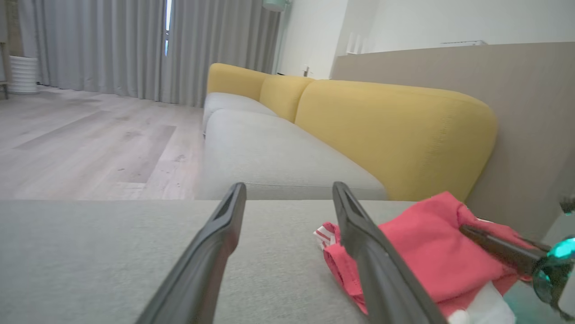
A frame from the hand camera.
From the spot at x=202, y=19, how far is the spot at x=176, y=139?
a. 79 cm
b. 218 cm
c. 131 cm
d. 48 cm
b
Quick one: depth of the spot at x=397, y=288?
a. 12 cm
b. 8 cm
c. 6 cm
c
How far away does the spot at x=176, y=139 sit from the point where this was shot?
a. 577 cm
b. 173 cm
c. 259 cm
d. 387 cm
b
